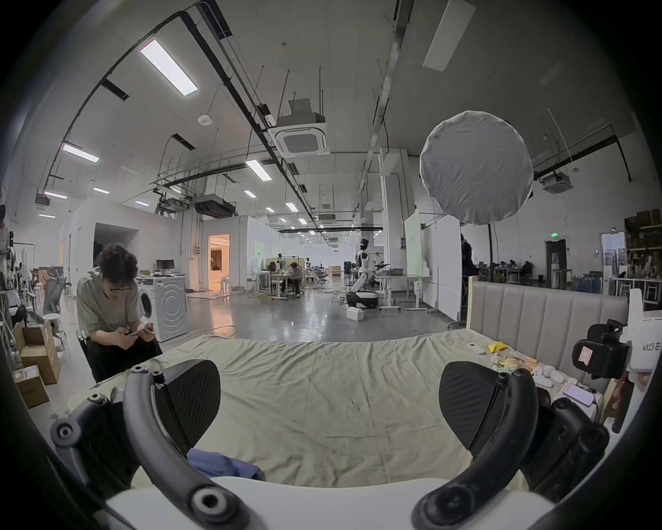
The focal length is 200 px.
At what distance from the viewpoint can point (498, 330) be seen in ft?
2.77

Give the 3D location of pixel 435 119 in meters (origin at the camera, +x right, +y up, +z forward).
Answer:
(2.973, 4.155, 4.030)

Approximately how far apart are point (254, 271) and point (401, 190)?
616.0cm

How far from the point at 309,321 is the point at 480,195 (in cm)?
313.4

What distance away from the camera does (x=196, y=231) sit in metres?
6.69

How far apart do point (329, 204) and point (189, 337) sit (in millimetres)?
7597

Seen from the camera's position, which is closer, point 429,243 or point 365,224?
point 429,243

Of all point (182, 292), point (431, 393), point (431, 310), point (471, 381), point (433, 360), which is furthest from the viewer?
point (431, 310)

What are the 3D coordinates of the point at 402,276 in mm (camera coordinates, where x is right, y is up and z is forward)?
(1588, -236, 4187)

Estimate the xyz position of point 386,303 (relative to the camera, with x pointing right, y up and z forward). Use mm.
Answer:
(1299, -887, 4428)

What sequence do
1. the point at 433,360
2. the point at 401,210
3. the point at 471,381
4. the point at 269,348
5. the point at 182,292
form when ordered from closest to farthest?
the point at 471,381 → the point at 433,360 → the point at 269,348 → the point at 182,292 → the point at 401,210

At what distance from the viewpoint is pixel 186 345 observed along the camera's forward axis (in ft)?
3.14

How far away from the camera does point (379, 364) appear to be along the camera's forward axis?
85.6 centimetres

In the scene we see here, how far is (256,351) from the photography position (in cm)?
100.7

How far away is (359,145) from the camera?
5880 mm

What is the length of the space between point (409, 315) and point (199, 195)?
8265mm

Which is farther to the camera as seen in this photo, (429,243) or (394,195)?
(394,195)

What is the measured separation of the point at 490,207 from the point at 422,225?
3.61 m

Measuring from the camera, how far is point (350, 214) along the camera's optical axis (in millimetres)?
8381

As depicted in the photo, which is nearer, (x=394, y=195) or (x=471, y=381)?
(x=471, y=381)

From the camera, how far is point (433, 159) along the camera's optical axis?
1.10m

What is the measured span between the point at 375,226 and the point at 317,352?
7.45 m

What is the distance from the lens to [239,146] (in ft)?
17.59
